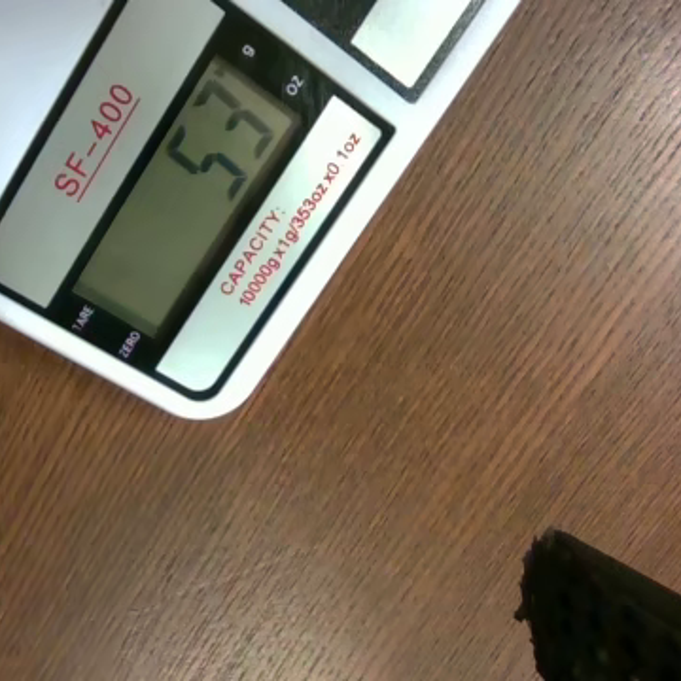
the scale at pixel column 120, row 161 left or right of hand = left
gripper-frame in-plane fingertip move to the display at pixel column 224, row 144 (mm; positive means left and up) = 4, 55
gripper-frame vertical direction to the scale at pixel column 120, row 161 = up
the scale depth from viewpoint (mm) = 115
